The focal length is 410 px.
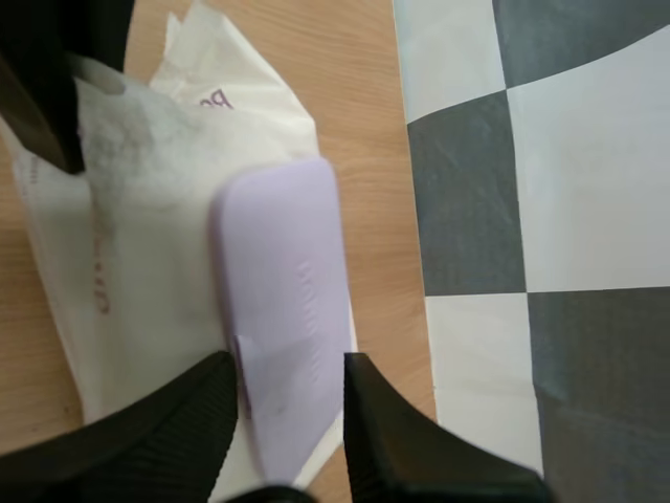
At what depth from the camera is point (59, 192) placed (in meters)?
0.118

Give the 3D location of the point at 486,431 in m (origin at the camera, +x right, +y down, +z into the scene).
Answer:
(0.119, 0.141, 0.323)

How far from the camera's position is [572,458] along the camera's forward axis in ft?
0.883

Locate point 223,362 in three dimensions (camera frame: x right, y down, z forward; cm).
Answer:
(-3.2, 2.9, 11.2)

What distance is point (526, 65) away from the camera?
295 mm

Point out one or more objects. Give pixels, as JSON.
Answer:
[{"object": "lid", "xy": [284, 274]}]

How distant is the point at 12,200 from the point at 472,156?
29.8 cm

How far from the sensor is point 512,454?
307mm

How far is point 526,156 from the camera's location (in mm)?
299

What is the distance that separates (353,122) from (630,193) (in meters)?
0.191

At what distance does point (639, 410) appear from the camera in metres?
0.232

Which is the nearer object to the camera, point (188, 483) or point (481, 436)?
point (188, 483)

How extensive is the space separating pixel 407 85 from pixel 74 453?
36.2cm

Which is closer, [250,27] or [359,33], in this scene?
[250,27]

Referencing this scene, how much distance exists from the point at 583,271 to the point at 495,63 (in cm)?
16.9

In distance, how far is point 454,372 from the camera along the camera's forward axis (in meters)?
0.341

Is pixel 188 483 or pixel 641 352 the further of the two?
pixel 641 352

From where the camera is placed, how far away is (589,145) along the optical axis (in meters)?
0.265
